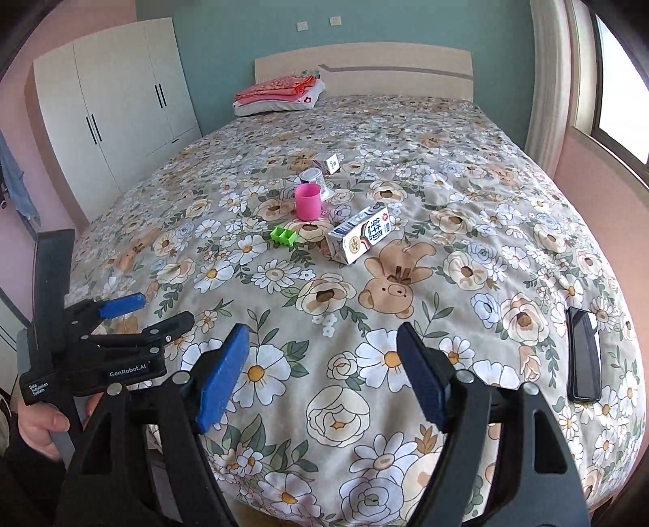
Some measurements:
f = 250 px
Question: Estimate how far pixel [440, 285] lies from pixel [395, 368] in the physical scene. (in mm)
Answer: approx. 139 mm

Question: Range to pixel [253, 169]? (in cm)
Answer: approx. 72.8 cm

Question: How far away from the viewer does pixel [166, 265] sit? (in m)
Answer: approx. 0.442 m

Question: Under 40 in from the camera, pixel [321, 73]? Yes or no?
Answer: no

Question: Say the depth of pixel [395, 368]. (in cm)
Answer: approx. 24.9 cm

